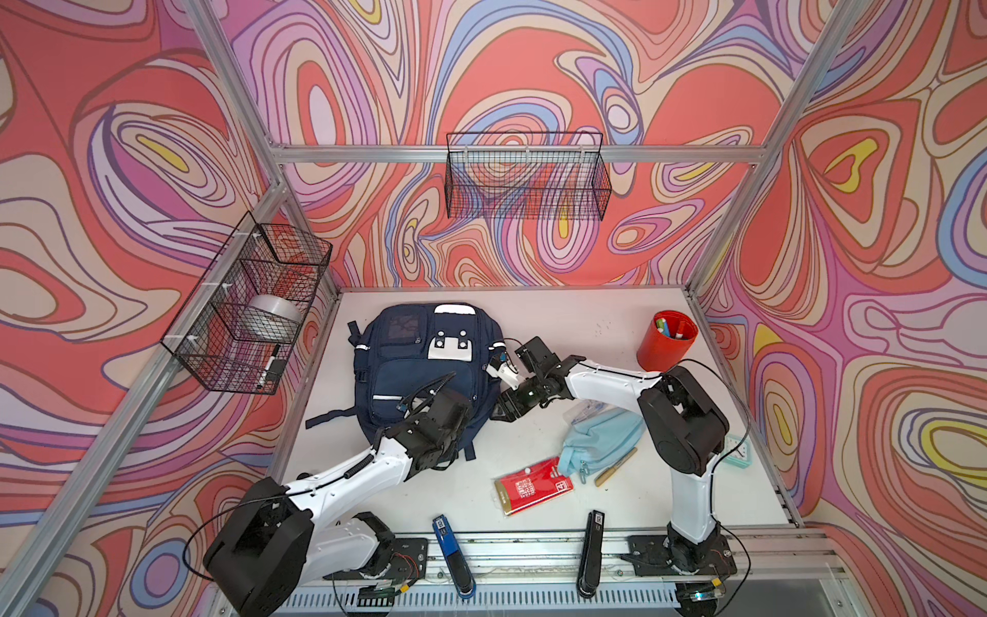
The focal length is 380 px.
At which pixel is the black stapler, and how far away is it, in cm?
(592, 541), 74.4 cm
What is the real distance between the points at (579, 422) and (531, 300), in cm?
48.9
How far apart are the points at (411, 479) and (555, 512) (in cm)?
36.4
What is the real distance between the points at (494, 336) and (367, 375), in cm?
34.6
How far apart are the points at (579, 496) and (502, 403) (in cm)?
26.5
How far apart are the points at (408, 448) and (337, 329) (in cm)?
67.4
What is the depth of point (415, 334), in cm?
99.7
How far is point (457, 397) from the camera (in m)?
0.692
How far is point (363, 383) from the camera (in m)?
0.946
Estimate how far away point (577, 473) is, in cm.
84.9
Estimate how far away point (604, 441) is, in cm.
89.9
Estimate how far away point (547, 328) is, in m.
1.131
